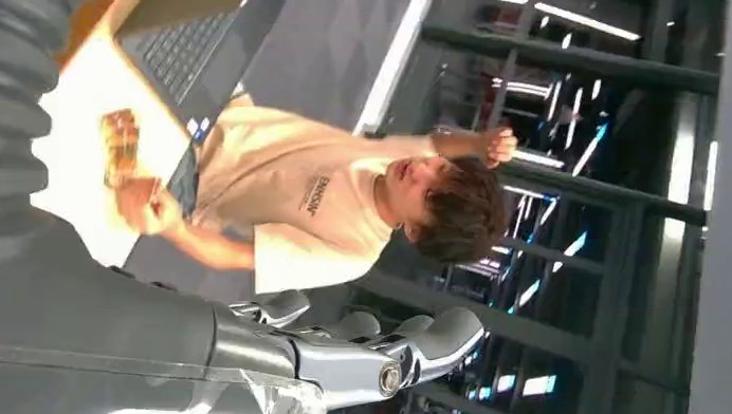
Euclidean distance the point at (220, 183) to the point at (224, 162) (millimeters)	51
the point at (221, 181)–the point at (56, 186) distance (millimeters)	522
Distance (the point at (318, 171), the point at (215, 212)) (millimeters)	269
distance camera to the point at (56, 186) (millimeters)	541
the point at (114, 164) depth estimate (millimeters)	618
the point at (221, 181) distance to camera (millimeters)	1061
the point at (318, 171) camera range (millimeters)	1034
depth of the point at (220, 183) (millimeters)	1063
